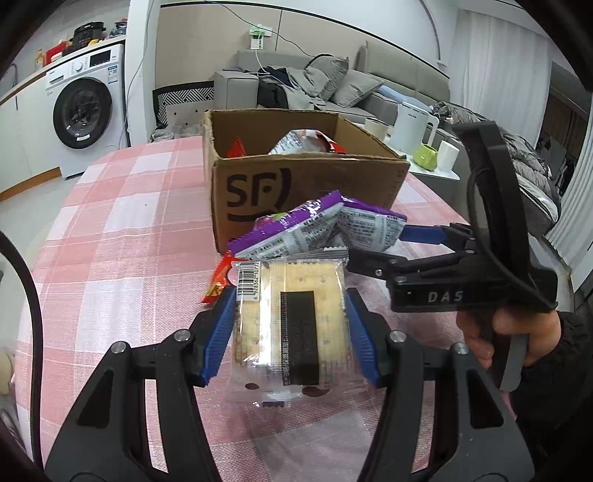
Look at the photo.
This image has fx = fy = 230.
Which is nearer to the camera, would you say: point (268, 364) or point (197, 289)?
point (268, 364)
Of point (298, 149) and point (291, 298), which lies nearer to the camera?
point (291, 298)
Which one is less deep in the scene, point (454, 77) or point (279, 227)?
point (279, 227)
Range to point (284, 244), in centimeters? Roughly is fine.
20 centimetres
